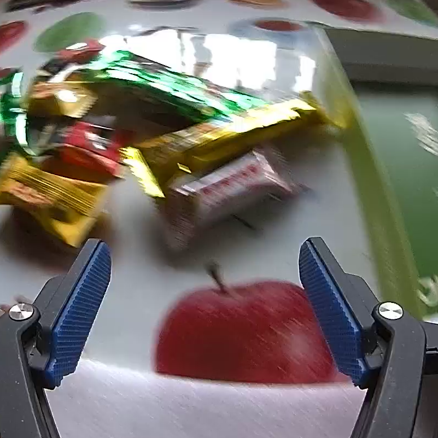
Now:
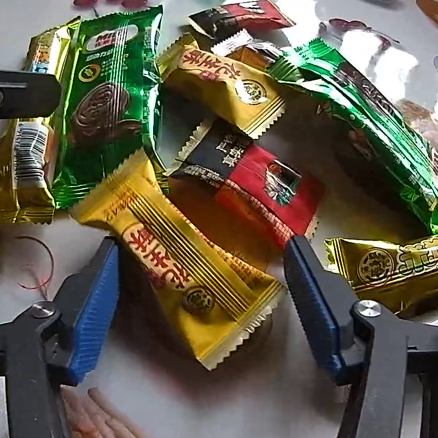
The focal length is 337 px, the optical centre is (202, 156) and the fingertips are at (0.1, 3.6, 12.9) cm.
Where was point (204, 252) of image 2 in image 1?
[56, 182]
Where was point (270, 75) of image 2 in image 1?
[84, 81]
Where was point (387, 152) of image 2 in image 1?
[163, 93]
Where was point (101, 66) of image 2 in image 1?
out of view
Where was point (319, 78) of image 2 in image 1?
[112, 70]
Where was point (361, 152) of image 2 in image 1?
[149, 101]
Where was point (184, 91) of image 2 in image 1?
[39, 111]
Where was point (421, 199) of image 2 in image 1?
[195, 110]
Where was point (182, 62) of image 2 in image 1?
[32, 94]
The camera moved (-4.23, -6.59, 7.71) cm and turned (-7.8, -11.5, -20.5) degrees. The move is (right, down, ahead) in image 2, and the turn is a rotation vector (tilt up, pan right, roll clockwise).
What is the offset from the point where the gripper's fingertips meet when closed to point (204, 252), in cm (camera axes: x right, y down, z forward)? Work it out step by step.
Match in image 1: (56, 182)
Lens distortion: noticeable, but triangulation still works here
Corrected for the turn = (56, 182) rotated by (7.8, 11.5, 20.5) degrees = (137, 98)
Shift in y = 98 − 252 = -154 px
Pixels from centre = 98 − 156 = -58 px
Depth = (focal length × move down − pixels from centre × move ahead) / shift = (337 × (-6.59) − (-58) × 7.71) / (-154) = (-2220.83 − (-447.18)) / (-154) = -1773.65 / (-154) = 11.5 cm
Right of the camera = (x − centre x) × depth / focal length = (204 − 202) × 11.5 / 337 = 0.1 cm
Down from the camera = (y − centre y) × depth / focal length = (252 − 156) × 11.5 / 337 = 3.3 cm
Offset = (right, down, depth) − fingertips = (0.1, 3.3, 11.5) − (0.1, 3.6, 12.9) = (0.0, -0.3, -1.4) cm
Would closing now pinch that exact spot? yes
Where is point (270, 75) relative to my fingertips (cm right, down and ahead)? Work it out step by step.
Match in image 1: (84, 81)
Lens distortion: too large to triangulate
Estimated depth ≈ 15.4 cm
Right of the camera ≈ 3.3 cm
Down from the camera ≈ -3.8 cm
Offset = (right, down, depth) − fingertips = (3.3, -3.8, 15.4) − (0.1, 3.6, 12.9) = (3.2, -7.4, 2.5) cm
Would closing now pinch that exact spot? no
